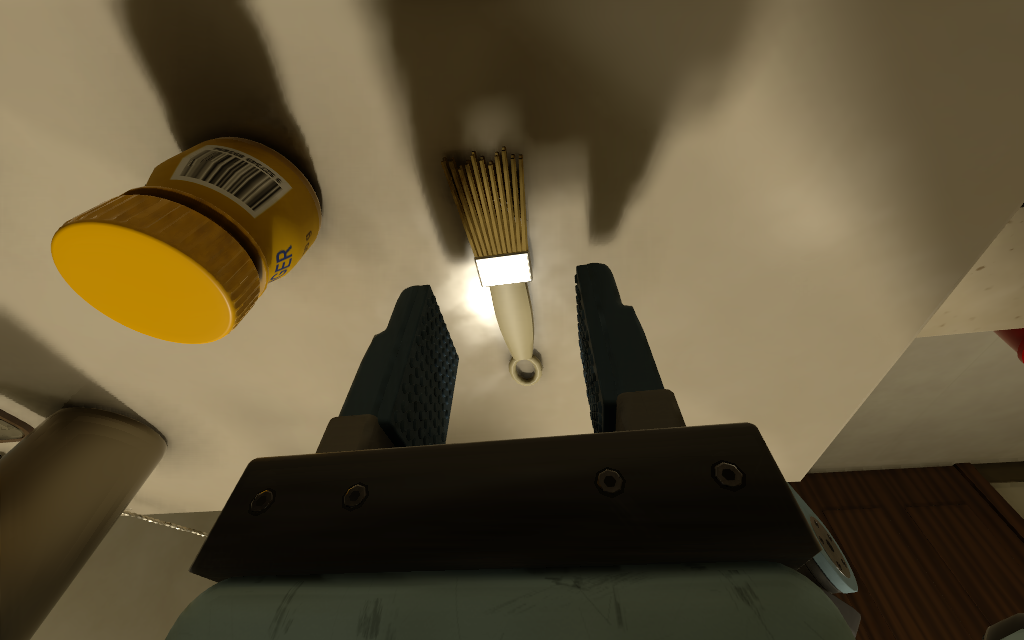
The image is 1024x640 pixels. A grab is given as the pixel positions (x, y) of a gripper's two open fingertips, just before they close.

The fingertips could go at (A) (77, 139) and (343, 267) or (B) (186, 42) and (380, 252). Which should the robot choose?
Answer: A

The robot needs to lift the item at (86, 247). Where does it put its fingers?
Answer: [[108, 138], [307, 297]]

